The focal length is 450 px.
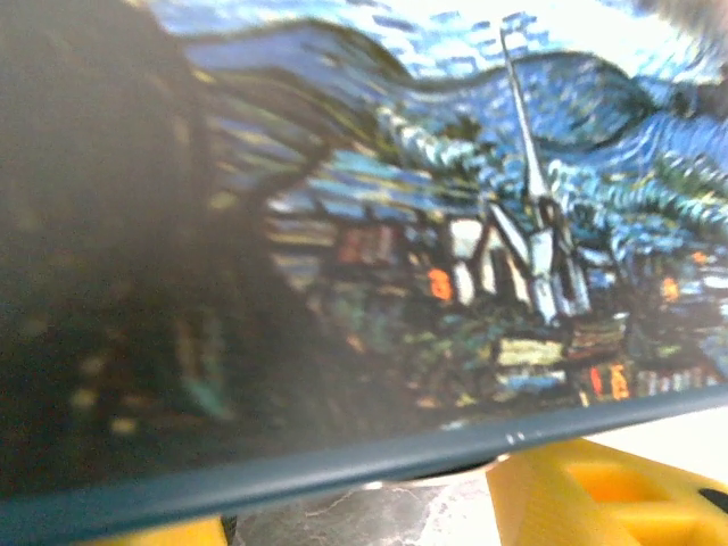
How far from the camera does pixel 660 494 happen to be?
6.3cm

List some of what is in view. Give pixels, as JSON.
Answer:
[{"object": "box", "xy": [478, 229]}]

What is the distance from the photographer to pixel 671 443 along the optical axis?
16.5 cm

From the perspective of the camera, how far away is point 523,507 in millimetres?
74

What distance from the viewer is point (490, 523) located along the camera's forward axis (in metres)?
0.122

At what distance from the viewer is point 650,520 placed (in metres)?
0.057
